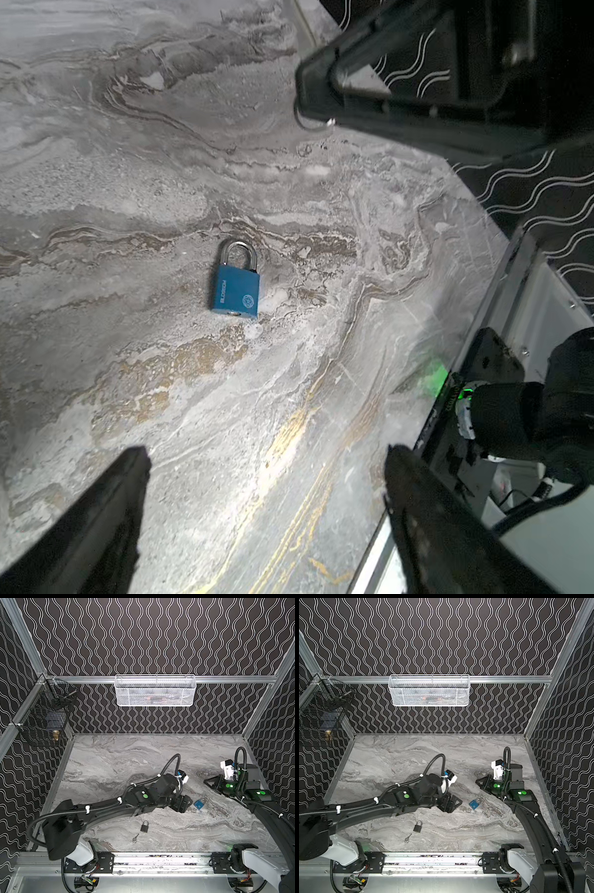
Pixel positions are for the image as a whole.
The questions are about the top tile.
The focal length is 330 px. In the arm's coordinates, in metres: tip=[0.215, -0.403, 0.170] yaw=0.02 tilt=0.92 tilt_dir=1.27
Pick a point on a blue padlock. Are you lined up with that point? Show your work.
Blue padlock: pixel (236, 291)
Spot straight below the gripper: (177, 444)
Error right in the picture ≈ 0.033 m
Error up in the picture ≈ 0.104 m
Picture right, in the arm's axes = (cos(yaw), sin(yaw)) = (cos(0.02), sin(0.02)) = (1.000, 0.020)
Picture up, in the arm's axes = (-sin(yaw), cos(yaw)) = (-0.020, 1.000)
Move = error right × picture right + error up × picture up = 0.033 × (1.000, 0.020) + 0.104 × (-0.020, 1.000) = (0.031, 0.105) m
New position = tip + move = (0.215, -0.403) + (0.031, 0.105) = (0.246, -0.298) m
Distance to move = √(0.031² + 0.105²) = 0.109 m
Lined up (within 0.02 m)? 0.109 ≥ 0.02, so no
